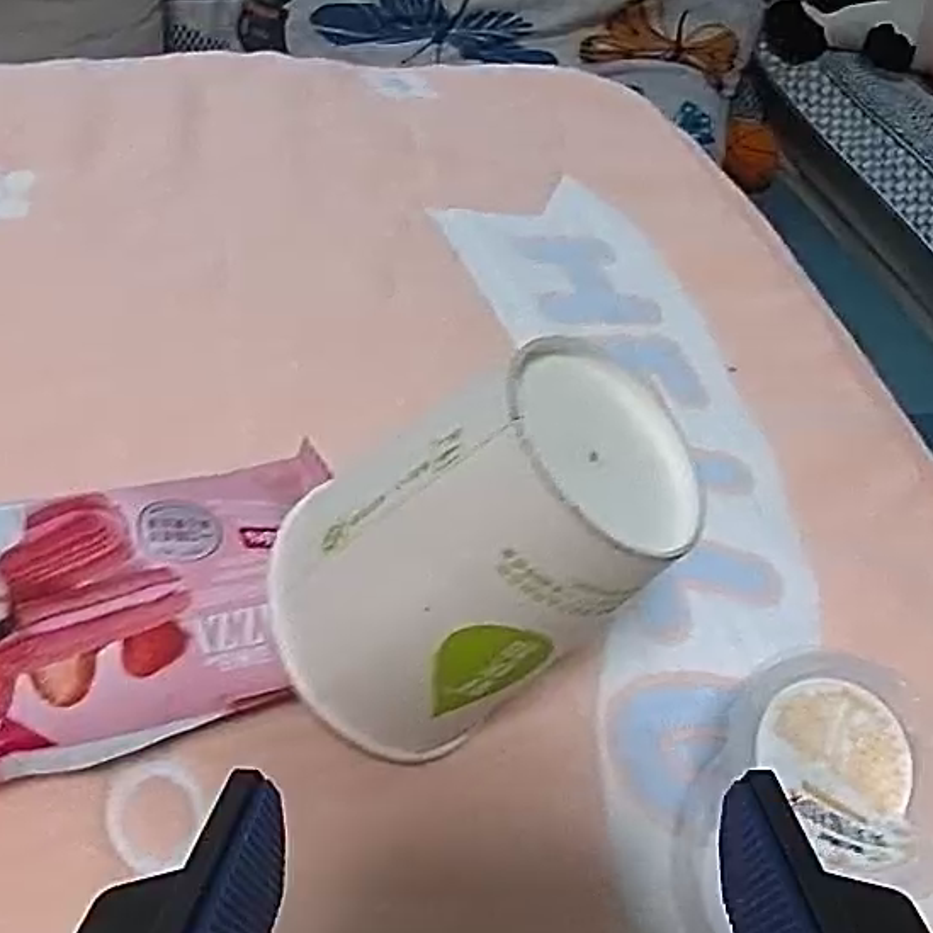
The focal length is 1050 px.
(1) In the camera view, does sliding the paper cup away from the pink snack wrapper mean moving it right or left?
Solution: right
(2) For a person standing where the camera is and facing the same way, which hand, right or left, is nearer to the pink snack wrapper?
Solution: left
